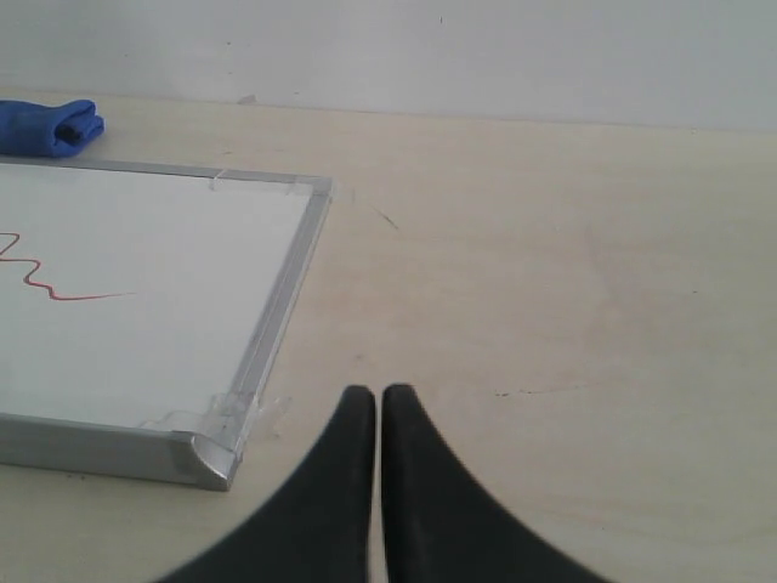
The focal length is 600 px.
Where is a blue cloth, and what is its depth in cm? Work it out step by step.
Position in the image: (33, 130)
Endpoints: (52, 107), (52, 157)
Size in pixels = 157 − 107 = 50 px
Actual size ≈ 4.9 cm
Depth = focal length × actual size ÷ size in pixels = 600 × 4.9 ÷ 50 = 58.8 cm
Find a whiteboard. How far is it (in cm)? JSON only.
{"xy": [149, 282], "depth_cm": 41.7}
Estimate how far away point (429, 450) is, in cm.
9.0
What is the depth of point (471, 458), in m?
0.31
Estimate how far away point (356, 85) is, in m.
0.65
